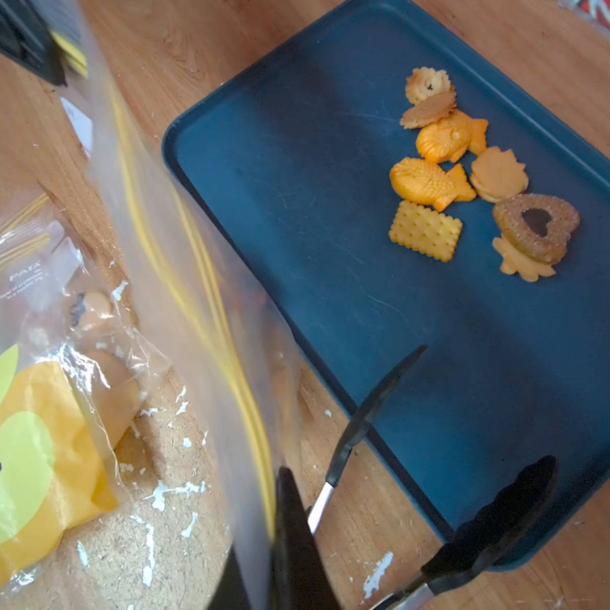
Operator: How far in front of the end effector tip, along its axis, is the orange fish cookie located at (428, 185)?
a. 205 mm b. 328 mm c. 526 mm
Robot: a
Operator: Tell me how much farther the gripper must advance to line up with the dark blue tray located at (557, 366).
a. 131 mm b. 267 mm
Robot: a
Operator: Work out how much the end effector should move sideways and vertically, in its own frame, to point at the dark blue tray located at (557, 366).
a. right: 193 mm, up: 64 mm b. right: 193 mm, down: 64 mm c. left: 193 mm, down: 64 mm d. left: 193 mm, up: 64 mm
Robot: b
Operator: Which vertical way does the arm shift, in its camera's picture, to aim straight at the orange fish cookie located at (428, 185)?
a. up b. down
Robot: a
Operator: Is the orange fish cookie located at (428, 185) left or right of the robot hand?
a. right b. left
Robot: a
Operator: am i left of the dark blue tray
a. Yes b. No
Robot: a
